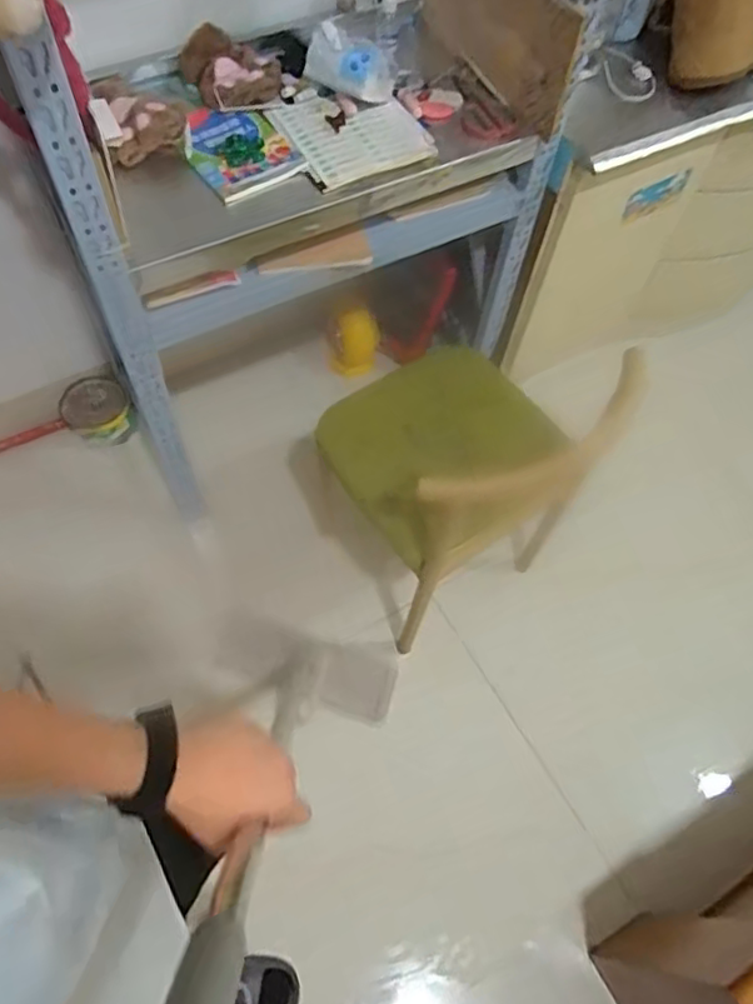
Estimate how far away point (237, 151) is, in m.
1.07
